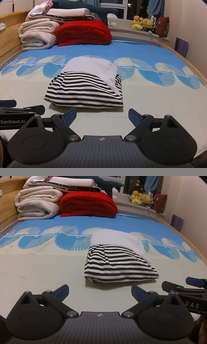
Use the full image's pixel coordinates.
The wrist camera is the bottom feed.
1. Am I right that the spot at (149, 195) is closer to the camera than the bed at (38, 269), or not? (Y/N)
N.
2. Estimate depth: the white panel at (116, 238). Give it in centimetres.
39.2 cm.
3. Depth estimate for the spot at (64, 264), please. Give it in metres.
0.368 m.
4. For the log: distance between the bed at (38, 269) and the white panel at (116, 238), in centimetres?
34.5 cm.
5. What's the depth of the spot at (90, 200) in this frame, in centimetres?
75.5 cm.
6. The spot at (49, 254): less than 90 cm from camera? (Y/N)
Y.
